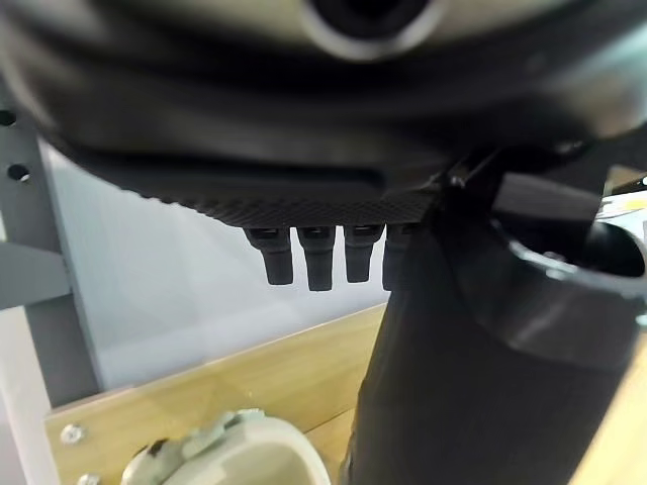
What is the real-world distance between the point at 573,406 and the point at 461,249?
0.04m

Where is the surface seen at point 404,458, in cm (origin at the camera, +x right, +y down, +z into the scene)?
(1.8, 5.3, 8.0)

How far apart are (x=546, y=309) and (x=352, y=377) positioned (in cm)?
22.3

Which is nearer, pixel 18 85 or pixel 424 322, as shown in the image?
pixel 18 85

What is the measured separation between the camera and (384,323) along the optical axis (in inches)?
3.48

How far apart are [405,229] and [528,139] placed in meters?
0.06

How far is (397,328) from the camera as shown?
77mm

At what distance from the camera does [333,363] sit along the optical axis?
24.8 centimetres

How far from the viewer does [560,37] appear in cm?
3.8

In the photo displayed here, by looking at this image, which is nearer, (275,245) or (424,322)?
(424,322)

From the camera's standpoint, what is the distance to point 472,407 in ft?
0.21

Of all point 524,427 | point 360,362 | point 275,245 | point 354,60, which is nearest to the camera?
point 354,60

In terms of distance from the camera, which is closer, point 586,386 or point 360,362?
point 586,386

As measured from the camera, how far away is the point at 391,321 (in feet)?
0.27

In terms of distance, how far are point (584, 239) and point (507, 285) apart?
2.0cm

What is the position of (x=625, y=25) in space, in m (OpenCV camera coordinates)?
(0.036, -0.029, 0.037)

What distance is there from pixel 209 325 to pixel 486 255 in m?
0.23

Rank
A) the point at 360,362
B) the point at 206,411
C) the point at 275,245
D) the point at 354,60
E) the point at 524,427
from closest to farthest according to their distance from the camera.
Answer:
the point at 354,60, the point at 524,427, the point at 275,245, the point at 206,411, the point at 360,362

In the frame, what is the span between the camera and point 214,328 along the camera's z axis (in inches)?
9.45

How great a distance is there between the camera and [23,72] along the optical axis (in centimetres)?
4.2

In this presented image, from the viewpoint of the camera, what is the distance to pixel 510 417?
0.06 meters

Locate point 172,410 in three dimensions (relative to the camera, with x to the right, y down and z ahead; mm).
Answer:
(-99, 93, 188)

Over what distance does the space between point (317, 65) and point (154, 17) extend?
0.78 inches
